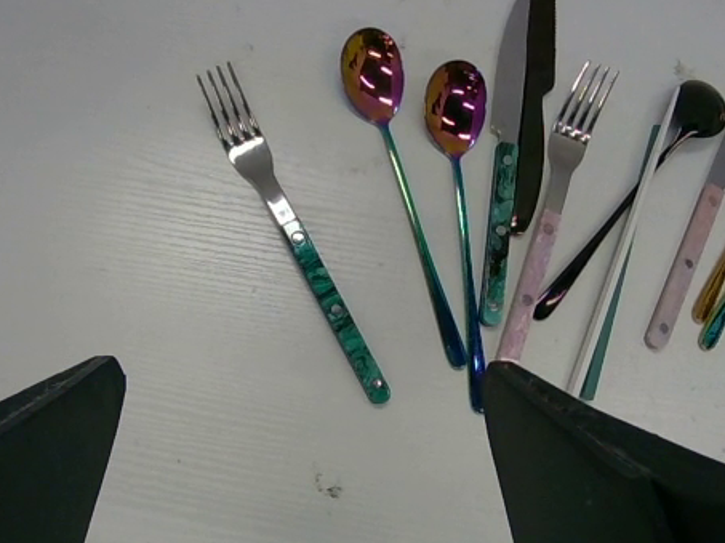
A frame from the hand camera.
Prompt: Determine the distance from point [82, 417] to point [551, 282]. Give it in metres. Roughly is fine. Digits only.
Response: 0.31

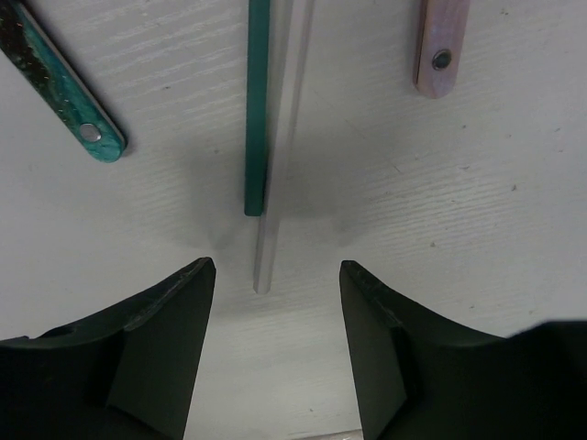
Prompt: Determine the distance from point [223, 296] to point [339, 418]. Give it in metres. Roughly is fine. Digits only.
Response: 0.15

